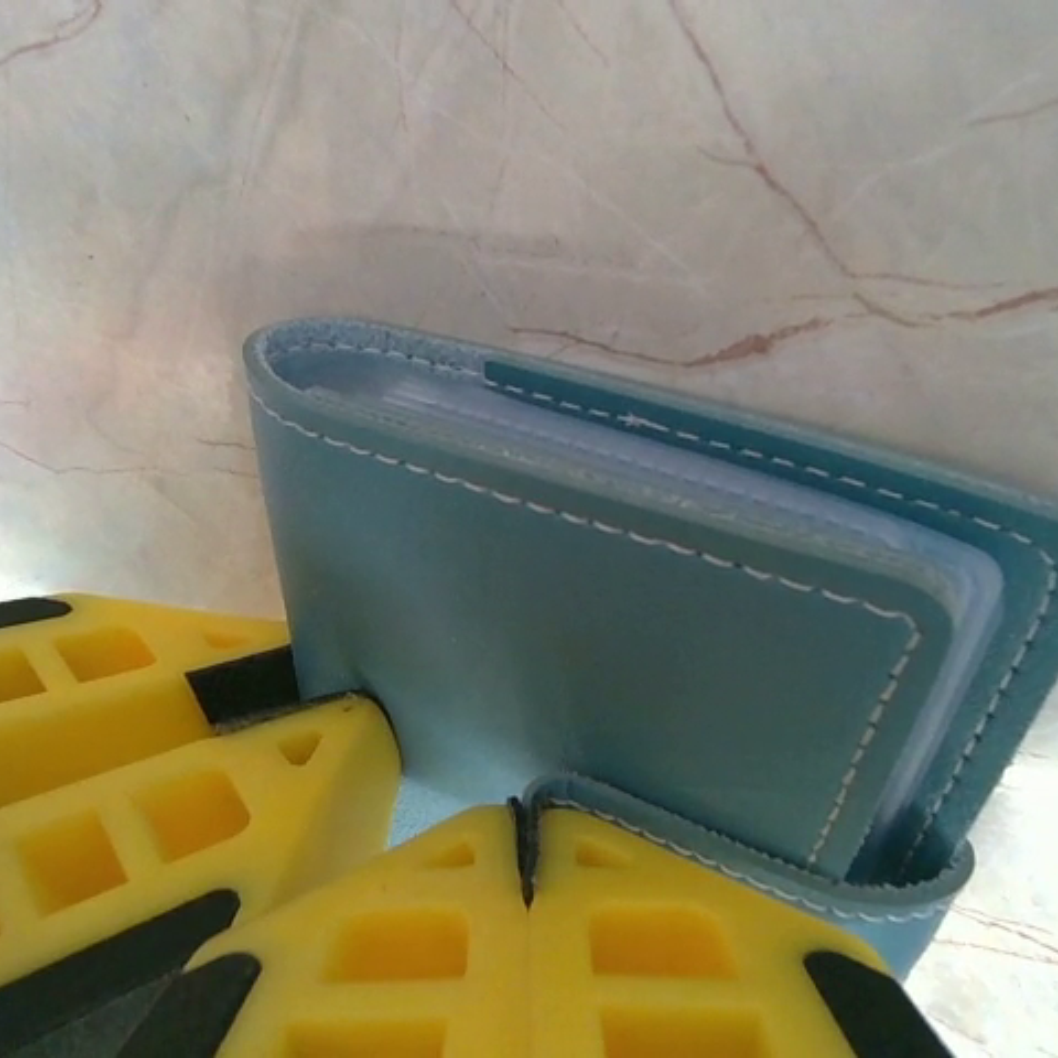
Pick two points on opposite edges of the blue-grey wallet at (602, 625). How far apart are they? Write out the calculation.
Actual size ≈ 7.8 cm
Endpoints: (271, 529), (1014, 746)
Size in pixels = sqrt((1014 - 271)^2 + (746 - 529)^2) = 774 px
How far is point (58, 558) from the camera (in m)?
0.153
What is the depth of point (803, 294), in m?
0.072
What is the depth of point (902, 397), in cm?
7.3
